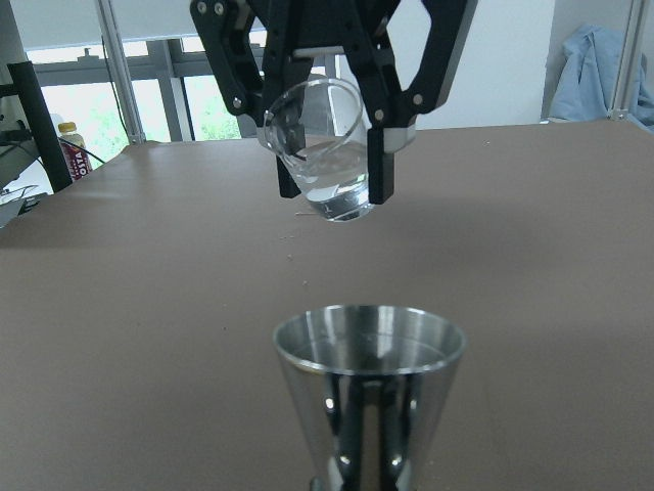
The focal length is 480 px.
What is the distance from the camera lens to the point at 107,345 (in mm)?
479

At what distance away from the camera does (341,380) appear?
0.131 m

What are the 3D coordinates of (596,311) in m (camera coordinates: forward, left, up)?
(0.473, -0.268, -0.063)

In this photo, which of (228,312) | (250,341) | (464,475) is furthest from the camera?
(228,312)

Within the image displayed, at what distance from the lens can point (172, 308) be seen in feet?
1.742

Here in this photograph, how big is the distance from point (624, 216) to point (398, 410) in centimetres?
66.6

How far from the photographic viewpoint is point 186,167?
1027 mm

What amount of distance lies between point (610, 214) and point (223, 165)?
723 mm

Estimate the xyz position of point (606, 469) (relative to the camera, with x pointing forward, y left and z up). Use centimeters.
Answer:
(31.6, -18.7, -14.8)

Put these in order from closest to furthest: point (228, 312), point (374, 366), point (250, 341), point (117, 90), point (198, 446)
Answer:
point (374, 366)
point (198, 446)
point (250, 341)
point (228, 312)
point (117, 90)

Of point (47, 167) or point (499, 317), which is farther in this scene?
point (47, 167)

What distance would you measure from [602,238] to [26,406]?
2.170ft

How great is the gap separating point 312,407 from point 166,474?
0.252 metres

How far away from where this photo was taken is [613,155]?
0.899 meters

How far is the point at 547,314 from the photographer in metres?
0.473

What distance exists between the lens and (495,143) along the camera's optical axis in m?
1.028

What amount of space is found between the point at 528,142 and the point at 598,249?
502 mm

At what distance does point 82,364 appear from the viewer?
45.4cm

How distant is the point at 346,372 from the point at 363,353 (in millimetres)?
42

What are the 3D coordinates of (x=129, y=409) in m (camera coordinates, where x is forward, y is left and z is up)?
(0.397, 0.166, -0.135)

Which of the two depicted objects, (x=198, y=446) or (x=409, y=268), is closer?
(x=198, y=446)

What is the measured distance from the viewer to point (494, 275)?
1.790 feet

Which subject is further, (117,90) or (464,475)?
(117,90)
